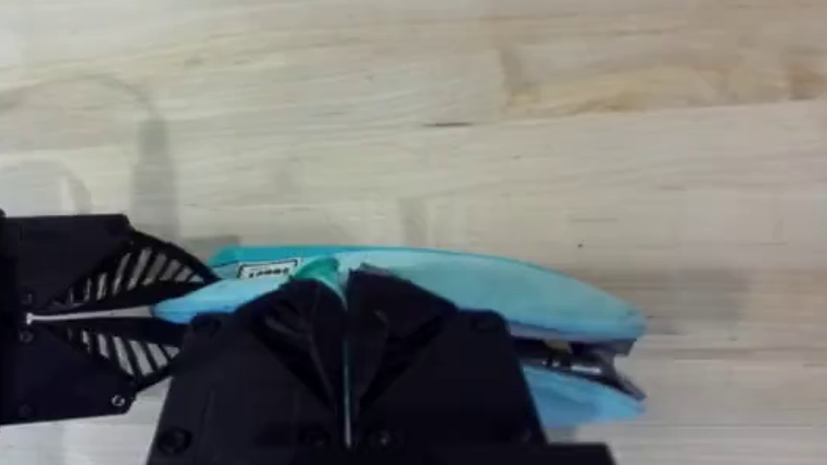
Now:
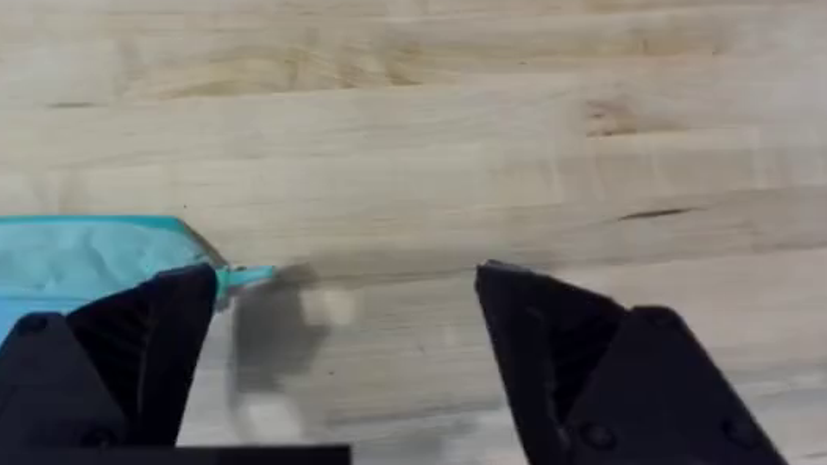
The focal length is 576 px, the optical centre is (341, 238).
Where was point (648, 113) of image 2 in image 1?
out of view
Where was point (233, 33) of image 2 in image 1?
[640, 36]
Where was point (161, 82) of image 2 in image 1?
[551, 96]
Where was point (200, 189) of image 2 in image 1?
[601, 224]
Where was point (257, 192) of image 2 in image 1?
[675, 230]
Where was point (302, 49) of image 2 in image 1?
[734, 52]
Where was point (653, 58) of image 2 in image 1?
out of view
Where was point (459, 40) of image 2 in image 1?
out of view
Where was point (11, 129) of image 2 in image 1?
[382, 151]
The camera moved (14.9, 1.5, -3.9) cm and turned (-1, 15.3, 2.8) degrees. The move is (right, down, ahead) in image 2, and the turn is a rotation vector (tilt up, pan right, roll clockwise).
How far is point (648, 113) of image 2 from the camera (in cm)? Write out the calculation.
Same point in image 1: out of view, so can't triangulate
Depth ≈ 41.3 cm
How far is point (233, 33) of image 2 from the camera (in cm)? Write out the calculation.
Same point in image 1: (640, 36)
Lens distortion: small
Corrected for the turn = (640, 36) rotated by (1, -15.3, -2.8) degrees = (457, 34)
Disparity in x = 457 - 233 = 224 px
Pixels from centre = 457 - 341 = 116 px
Depth = (focal length * move right - pixels from centre * move ahead) / disparity = (576 * 14.9 - 116 * (-3.9)) / 224 = (8582.4 - (-452.4)) / 224 = 9034.8 / 224 = 40.3 cm
